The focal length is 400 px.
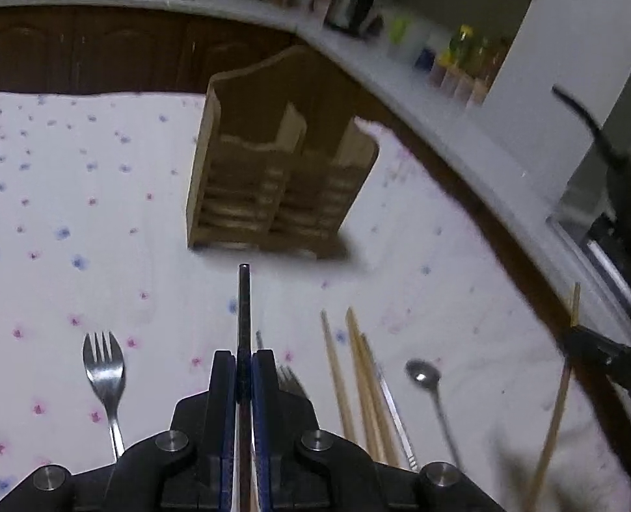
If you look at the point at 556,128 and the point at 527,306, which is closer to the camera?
the point at 527,306

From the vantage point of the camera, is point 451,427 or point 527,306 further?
point 527,306

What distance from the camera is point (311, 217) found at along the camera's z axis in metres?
0.384

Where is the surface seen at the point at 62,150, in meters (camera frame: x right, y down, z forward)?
(-0.294, -0.129, 0.397)

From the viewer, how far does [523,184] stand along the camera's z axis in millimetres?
789

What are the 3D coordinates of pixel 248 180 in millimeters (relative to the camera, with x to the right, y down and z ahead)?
(-55, -63, 330)

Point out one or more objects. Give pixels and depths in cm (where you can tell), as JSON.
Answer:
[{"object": "thin metal chopstick", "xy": [244, 311]}, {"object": "wooden utensil holder", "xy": [277, 181], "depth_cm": 33.9}]

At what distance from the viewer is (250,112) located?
1.136 feet

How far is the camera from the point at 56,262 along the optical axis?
293 millimetres

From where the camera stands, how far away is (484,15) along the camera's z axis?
4.006 feet

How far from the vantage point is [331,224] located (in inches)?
15.65

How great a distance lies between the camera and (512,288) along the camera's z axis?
0.545 m

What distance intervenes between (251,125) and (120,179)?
16.6 cm

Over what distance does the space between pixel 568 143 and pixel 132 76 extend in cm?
129.8

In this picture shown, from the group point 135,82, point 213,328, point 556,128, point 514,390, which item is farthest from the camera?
point 135,82

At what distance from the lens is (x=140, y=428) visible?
0.231 meters

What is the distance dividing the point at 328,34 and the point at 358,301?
1.204 m

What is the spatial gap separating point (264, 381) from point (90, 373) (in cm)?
20.9
